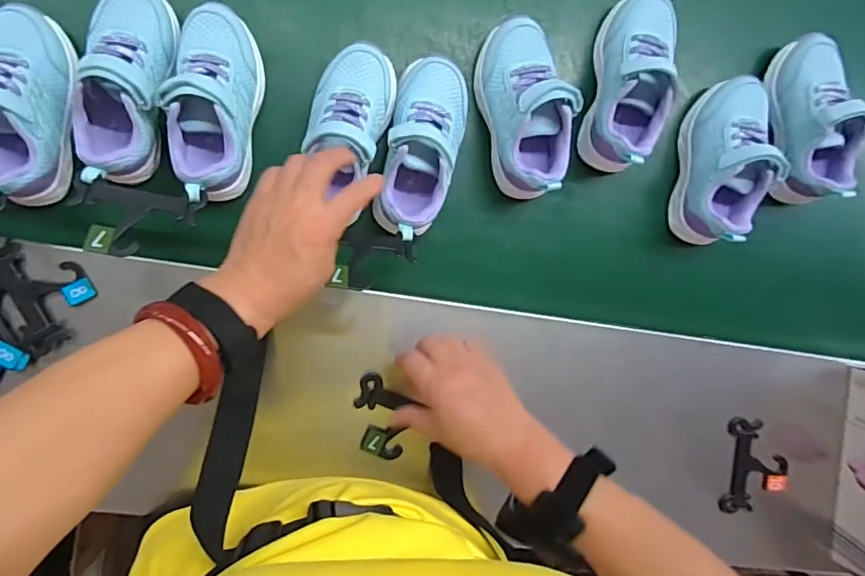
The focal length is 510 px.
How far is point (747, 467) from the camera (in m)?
0.545
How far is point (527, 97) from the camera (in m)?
0.447
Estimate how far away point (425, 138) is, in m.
0.439
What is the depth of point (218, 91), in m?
0.420
